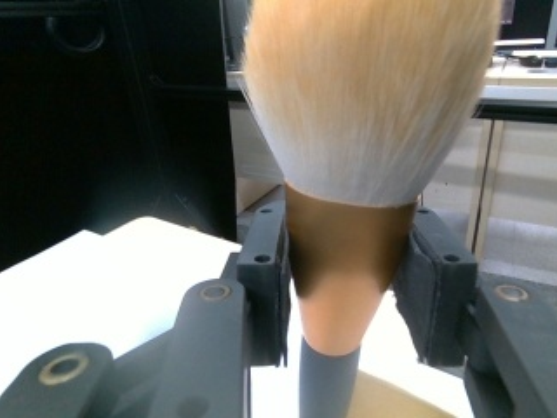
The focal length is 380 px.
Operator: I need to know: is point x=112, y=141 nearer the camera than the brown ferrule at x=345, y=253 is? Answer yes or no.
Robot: No
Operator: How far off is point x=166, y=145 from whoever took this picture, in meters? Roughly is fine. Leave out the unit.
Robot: 1.54
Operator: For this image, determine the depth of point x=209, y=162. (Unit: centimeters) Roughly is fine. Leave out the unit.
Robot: 144
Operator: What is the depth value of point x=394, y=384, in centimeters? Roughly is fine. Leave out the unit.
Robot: 19
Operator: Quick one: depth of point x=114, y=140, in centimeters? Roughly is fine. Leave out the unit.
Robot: 154
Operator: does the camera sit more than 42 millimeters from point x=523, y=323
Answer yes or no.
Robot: Yes
